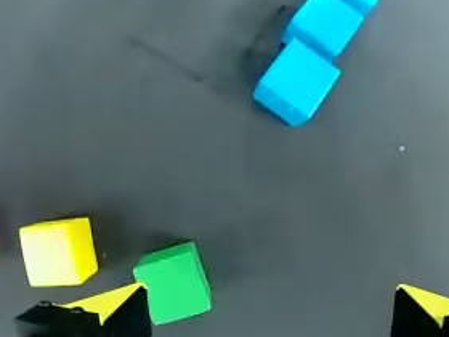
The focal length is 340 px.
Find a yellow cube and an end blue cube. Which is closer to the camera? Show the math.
Yellow cube: at (60, 259), depth ≈ 13.3 cm
End blue cube: at (299, 79), depth ≈ 15.8 cm
Compare the depths: 13.3 < 15.8
Closer: yellow cube
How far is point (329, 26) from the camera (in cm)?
16.4
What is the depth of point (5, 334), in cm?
14.6
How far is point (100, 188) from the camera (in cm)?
16.6
